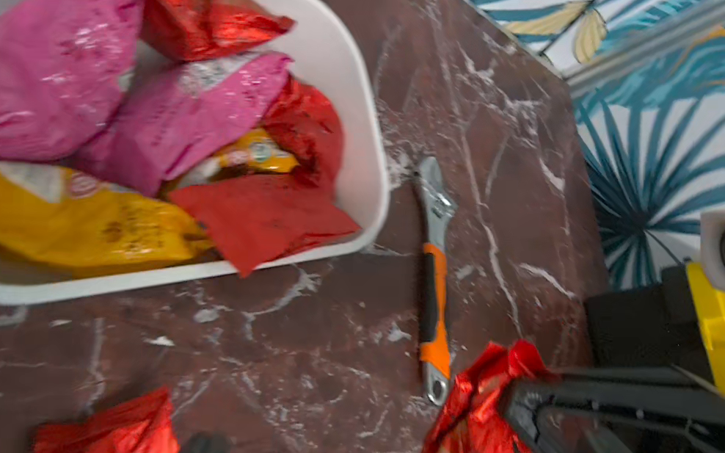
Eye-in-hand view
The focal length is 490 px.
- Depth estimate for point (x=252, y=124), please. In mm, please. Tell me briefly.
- Roughly 295 mm.
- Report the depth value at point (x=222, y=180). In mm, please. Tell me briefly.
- Depth: 265 mm.
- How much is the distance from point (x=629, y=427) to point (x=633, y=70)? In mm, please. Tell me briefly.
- I get 762 mm.
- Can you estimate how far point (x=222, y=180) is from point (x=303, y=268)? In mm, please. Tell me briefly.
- Approximately 103 mm.
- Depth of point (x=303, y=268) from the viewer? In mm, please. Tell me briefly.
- Roughly 350 mm.
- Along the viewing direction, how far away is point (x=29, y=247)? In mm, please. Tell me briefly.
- The camera is 194 mm from point (x=29, y=247).
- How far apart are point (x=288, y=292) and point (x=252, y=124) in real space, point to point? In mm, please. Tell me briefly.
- Just about 107 mm.
